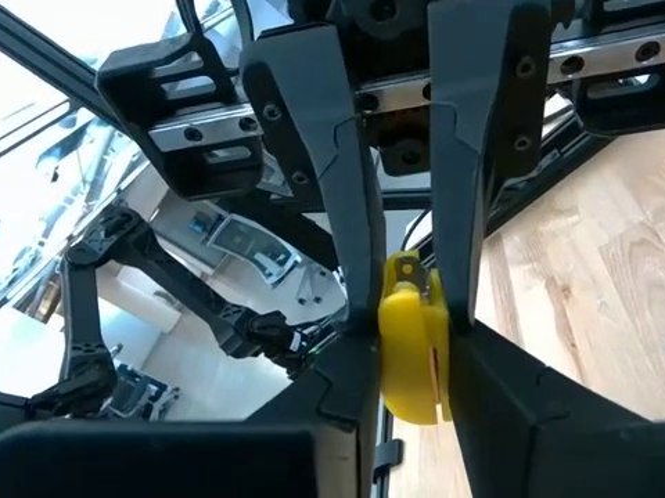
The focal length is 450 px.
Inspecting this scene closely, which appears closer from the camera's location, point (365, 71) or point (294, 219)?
point (365, 71)

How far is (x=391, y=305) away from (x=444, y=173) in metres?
0.034

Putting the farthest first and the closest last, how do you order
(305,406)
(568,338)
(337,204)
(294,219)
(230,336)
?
1. (230,336)
2. (294,219)
3. (568,338)
4. (337,204)
5. (305,406)

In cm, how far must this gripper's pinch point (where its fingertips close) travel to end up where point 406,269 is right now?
1.5

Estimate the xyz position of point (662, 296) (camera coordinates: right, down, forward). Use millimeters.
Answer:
(241, 35, 306)

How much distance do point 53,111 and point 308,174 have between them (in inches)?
166.63

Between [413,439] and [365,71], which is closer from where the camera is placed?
[365,71]

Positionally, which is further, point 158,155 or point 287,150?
point 158,155

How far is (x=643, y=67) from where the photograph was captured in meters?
0.130

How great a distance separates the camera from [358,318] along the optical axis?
0.311ft

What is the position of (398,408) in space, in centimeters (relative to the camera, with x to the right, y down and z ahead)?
(1.5, 3.5, 9.7)

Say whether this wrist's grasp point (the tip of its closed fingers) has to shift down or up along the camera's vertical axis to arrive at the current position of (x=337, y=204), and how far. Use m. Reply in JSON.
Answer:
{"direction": "up", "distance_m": 0.030}

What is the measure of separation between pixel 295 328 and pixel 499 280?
407mm

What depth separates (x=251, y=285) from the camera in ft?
11.863

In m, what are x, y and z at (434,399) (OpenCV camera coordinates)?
(0.022, 0.032, 0.094)

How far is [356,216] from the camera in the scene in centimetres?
10.4

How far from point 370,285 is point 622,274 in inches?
13.35

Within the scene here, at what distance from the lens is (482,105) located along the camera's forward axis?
0.107 metres

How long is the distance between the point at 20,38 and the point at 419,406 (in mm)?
598

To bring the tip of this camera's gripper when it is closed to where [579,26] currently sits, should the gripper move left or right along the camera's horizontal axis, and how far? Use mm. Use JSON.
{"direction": "right", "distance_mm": 57}

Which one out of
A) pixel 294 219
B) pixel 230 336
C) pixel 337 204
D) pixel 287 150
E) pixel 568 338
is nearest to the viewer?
pixel 337 204

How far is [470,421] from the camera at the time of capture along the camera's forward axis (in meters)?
0.081

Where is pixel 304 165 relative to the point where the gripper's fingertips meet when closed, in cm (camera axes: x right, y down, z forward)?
(-2.8, -4.5, 3.5)

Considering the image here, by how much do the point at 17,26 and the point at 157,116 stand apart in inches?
18.79

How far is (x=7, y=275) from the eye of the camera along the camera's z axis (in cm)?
394.9

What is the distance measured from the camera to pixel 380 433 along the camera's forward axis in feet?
1.649

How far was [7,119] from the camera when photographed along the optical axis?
343.7 centimetres
